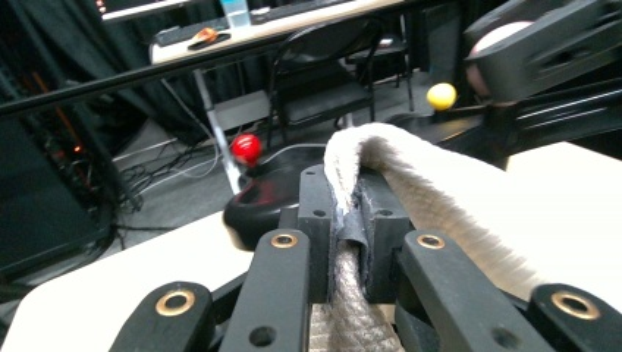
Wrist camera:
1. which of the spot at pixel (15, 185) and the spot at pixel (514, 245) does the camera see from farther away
The spot at pixel (15, 185).
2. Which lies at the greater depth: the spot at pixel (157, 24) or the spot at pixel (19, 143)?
The spot at pixel (157, 24).
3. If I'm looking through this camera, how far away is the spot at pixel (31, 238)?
1.26 meters.
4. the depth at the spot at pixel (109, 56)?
1.70 meters.
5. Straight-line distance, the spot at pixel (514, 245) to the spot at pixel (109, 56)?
2.08 meters.
